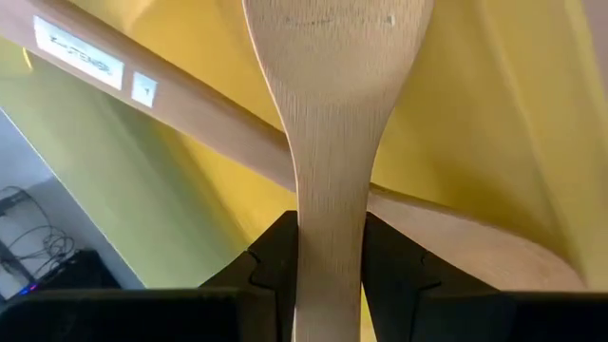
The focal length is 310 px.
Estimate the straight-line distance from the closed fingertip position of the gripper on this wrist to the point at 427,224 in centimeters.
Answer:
4.1

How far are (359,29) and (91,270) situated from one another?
8.454 feet

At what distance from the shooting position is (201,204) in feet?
0.634

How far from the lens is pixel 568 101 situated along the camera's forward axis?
107 millimetres

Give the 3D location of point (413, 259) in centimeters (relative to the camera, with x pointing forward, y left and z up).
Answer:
(6.9, -2.4, -1.9)

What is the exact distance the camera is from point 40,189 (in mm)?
2042

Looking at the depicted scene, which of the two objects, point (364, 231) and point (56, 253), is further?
point (56, 253)

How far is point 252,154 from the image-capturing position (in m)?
0.103

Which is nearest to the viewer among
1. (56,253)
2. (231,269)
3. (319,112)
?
(231,269)

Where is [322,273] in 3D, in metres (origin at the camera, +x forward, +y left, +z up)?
(0.090, -0.005, -0.029)

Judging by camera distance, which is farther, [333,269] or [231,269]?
[333,269]

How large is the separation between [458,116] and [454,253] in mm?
55

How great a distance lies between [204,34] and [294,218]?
0.349ft

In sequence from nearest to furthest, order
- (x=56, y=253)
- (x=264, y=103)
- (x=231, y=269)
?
(x=231, y=269)
(x=264, y=103)
(x=56, y=253)

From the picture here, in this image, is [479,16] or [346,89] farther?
[479,16]

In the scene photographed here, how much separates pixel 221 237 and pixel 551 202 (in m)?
0.175

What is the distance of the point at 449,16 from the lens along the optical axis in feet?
0.356

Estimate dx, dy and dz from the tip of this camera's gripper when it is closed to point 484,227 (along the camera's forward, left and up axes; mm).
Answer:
(15, -63, -3)

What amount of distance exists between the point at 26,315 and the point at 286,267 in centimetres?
4.2

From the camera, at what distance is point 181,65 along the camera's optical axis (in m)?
0.158

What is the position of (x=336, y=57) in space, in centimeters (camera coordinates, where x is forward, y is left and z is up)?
(8.4, -0.8, 3.2)

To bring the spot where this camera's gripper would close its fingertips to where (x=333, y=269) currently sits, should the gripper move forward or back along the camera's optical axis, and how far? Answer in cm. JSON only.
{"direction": "back", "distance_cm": 2.0}

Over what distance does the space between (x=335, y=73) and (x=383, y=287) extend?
0.057m

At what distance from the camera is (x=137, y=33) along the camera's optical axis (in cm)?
15.9

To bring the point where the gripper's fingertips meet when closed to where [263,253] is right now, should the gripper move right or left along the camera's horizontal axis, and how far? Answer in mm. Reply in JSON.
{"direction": "left", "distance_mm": 20}

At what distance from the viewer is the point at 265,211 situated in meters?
0.184

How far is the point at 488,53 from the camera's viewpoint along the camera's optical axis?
109 millimetres
